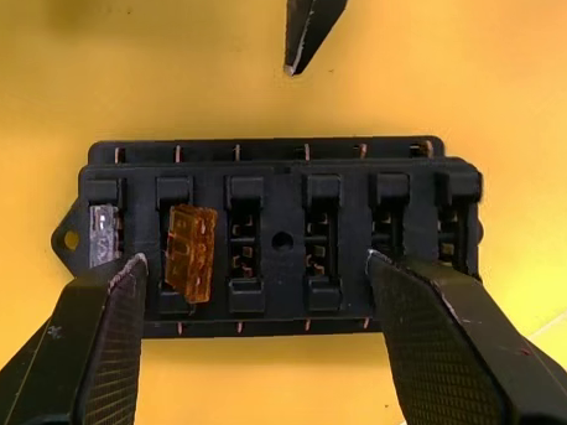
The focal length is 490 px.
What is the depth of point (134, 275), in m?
0.10
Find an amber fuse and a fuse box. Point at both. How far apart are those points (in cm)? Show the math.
Amber fuse: at (191, 253), depth ~ 9.9 cm
Fuse box: at (279, 237), depth ~ 10.4 cm
Offset in the image plane ~ 1.9 cm
Depth offset = 10.4 - 9.9 = 0.5 cm
Total distance = sqrt(offset in the image plane**2 + depth offset**2) = sqrt(1.9**2 + 0.5**2) = 2.0 cm
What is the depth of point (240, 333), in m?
0.11
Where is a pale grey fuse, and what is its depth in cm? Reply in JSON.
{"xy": [104, 237], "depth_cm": 10.3}
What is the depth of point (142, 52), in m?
0.13
